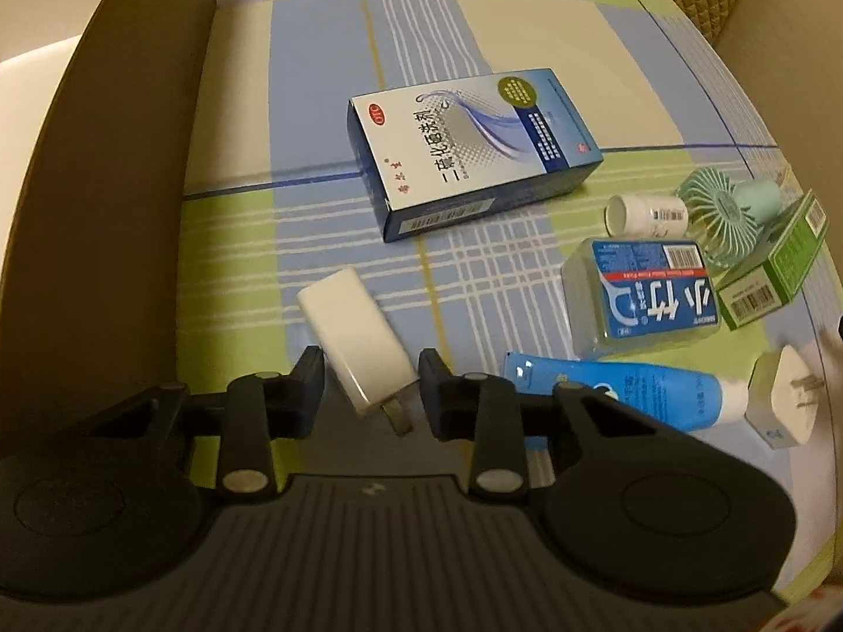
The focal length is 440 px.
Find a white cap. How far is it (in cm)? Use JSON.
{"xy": [631, 216], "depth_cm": 20.2}
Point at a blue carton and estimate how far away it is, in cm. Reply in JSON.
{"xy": [447, 153], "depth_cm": 19.1}
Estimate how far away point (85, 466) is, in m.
0.055
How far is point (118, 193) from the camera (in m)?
0.139
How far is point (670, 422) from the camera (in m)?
0.163
